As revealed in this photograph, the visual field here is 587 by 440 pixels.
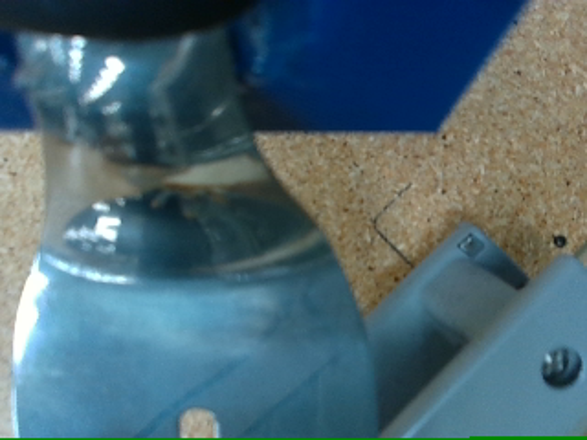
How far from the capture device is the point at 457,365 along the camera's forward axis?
0.09m

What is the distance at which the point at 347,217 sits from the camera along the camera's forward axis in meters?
0.15

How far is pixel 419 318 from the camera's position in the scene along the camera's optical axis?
12.6cm

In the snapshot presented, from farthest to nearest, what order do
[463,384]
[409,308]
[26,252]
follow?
[26,252] > [409,308] > [463,384]

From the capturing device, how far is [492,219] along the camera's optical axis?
0.497 ft

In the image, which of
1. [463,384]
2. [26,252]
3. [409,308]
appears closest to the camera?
[463,384]

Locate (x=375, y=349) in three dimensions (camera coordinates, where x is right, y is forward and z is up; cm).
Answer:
(1.6, 12.7, -3.0)

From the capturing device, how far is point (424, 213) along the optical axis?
0.15 meters

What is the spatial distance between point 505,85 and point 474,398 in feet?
0.30

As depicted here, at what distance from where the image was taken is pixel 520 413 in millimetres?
88

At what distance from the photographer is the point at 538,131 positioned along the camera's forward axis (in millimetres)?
151

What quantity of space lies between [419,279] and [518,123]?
5.5cm

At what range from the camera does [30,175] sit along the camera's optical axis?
0.15 meters

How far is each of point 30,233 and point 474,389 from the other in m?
0.12

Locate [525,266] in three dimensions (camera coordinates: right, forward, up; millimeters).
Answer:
(60, 152, -13)

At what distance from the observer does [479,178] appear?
151 mm

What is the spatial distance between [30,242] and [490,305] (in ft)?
0.38

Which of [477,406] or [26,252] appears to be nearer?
[477,406]

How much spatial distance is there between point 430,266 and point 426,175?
0.110ft

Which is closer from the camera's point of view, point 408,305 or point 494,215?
point 408,305

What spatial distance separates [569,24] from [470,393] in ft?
0.36

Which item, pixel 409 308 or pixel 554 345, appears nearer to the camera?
pixel 554 345

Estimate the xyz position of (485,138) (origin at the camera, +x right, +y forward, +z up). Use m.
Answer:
(0.049, 0.150, 0.021)
